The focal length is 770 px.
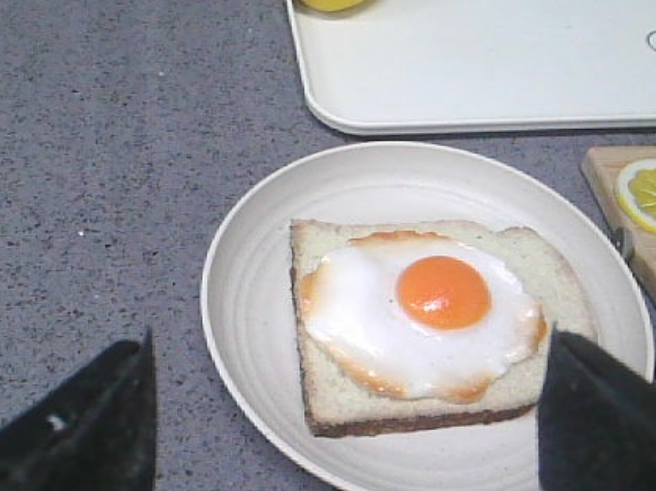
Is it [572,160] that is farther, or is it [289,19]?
[289,19]

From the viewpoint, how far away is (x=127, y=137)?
427 millimetres

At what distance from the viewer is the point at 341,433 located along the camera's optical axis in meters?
0.312

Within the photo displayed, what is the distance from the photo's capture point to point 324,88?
0.470 meters

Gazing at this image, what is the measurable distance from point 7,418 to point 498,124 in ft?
0.978

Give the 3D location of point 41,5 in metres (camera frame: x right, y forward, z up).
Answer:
(-0.187, 0.504, 0.157)

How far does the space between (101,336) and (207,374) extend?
0.165 feet

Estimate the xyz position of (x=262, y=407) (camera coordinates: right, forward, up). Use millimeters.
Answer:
(-26, 310, -64)

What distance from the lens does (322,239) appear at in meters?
0.360

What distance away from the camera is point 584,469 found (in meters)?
0.096

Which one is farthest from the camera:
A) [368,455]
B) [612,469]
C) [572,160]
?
[572,160]

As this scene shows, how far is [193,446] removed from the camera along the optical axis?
0.312 m

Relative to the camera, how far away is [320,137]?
0.444 metres

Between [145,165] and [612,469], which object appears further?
[145,165]

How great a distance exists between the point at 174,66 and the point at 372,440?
27.1cm

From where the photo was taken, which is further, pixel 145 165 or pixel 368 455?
pixel 145 165

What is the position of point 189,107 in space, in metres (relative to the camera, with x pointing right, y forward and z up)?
(-0.081, 0.449, 0.081)

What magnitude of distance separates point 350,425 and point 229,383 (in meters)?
0.051

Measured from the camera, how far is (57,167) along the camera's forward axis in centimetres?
40.7

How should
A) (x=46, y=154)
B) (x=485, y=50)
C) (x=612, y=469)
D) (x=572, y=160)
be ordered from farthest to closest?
(x=485, y=50), (x=572, y=160), (x=46, y=154), (x=612, y=469)

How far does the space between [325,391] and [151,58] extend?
10.33 inches

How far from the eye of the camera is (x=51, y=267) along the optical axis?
36.3 centimetres
